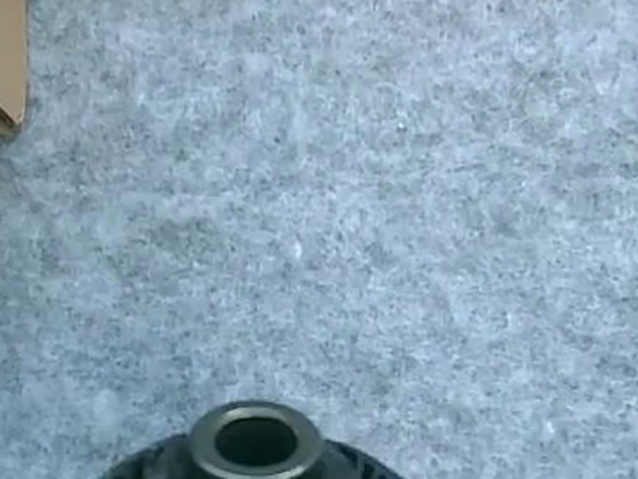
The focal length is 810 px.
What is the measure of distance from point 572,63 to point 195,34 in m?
0.080

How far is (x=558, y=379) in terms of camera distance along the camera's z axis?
0.520 feet

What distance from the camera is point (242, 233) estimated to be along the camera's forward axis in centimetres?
16.8

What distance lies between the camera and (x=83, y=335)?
6.49 inches

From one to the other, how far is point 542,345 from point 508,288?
0.043 ft

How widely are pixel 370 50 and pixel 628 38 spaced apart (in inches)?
2.11

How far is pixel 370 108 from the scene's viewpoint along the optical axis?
173 millimetres

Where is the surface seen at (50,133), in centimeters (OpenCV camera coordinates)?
(-5.7, -2.2, 17.5)

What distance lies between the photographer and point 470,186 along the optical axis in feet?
0.551

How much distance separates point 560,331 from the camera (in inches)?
6.32

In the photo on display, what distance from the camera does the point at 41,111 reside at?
17.7cm

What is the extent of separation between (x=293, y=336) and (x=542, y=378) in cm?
5.0

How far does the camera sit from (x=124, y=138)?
17.4cm

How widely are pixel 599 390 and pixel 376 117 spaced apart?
0.071 m

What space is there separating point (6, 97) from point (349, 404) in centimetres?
9.4

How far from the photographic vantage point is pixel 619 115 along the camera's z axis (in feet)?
0.558

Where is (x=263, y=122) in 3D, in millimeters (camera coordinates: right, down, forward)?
(-12, -25, 173)

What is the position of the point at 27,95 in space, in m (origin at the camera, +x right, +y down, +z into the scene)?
(-0.062, -0.031, 0.178)
